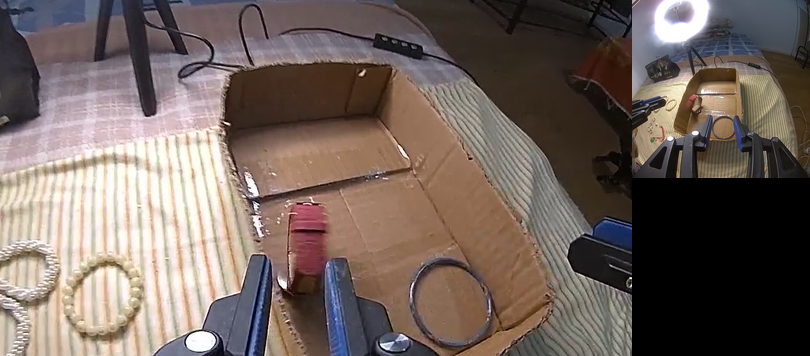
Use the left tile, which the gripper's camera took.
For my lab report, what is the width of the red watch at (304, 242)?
0.023 m.
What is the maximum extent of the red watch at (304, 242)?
0.059 m.
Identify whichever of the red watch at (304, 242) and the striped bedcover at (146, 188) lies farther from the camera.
The striped bedcover.
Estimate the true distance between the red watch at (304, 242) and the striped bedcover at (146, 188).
0.146 m.
